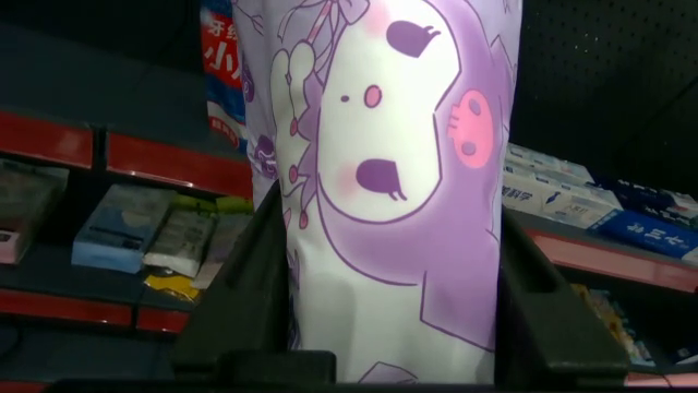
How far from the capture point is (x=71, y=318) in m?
0.679

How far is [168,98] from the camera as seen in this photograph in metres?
0.445

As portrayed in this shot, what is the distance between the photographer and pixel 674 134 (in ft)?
2.692

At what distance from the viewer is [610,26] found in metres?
0.671

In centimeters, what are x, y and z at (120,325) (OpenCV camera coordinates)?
(-41.6, 24.1, 69.2)

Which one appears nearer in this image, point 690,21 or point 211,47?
point 211,47

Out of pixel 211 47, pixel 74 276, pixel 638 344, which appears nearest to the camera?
pixel 211 47

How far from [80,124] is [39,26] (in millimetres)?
205

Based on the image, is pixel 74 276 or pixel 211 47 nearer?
pixel 211 47

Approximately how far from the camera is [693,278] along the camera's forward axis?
22.79 inches

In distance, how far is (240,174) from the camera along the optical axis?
0.409 m

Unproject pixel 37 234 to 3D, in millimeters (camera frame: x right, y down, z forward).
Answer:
(-578, 68, 702)

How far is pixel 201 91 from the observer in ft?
1.558

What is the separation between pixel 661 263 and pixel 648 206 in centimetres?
10.0

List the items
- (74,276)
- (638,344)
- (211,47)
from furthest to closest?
(638,344) → (74,276) → (211,47)

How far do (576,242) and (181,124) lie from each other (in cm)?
55.2

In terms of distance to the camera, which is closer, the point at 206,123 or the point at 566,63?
the point at 206,123

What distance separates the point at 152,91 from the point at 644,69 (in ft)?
2.953

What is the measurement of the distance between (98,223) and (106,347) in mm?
418

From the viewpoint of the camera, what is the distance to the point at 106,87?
425 mm

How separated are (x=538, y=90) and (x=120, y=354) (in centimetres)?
117.9

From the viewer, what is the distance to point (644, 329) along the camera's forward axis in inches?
40.24

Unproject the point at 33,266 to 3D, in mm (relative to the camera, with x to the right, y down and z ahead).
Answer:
(-562, 125, 674)
